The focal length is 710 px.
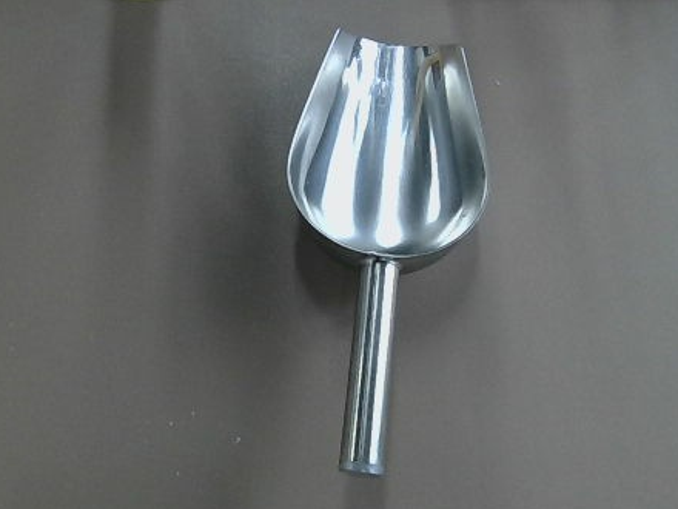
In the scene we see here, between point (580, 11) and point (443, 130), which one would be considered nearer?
point (443, 130)

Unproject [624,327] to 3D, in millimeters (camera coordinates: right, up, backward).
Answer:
(145, -37, -362)

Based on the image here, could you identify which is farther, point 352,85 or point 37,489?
point 352,85

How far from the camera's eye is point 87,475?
0.330 m

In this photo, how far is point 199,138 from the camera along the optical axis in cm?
38.2

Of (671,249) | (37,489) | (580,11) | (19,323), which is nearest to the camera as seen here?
(37,489)

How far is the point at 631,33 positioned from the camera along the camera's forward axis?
412mm

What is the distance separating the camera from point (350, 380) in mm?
303

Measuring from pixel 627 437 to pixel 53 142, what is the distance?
329 millimetres

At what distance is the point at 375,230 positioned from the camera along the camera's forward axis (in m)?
0.342

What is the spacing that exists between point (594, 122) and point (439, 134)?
9.7cm

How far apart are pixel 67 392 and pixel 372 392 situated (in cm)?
15.2

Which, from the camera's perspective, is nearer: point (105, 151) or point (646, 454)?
point (646, 454)

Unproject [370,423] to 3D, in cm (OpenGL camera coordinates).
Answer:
(1.3, -6.9, -29.1)

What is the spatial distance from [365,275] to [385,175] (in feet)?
0.203

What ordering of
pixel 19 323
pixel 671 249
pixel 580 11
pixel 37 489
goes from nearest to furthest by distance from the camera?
pixel 37 489
pixel 19 323
pixel 671 249
pixel 580 11

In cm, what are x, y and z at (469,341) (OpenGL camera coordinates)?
(6.5, -4.4, -35.7)

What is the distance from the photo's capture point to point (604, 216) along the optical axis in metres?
0.379

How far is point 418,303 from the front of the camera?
1.184 feet

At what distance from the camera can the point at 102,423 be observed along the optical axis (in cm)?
33.7

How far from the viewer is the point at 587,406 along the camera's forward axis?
0.350 meters

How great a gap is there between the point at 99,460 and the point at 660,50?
0.372 meters

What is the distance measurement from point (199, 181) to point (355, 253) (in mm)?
104
